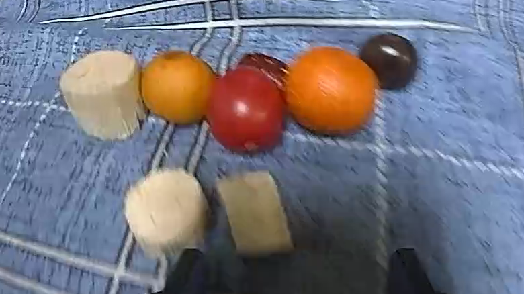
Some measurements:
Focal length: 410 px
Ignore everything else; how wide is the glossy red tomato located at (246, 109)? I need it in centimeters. 2.8 cm.
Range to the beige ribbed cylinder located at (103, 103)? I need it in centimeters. 15.0 cm.
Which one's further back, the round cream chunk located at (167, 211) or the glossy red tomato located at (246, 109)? The glossy red tomato.
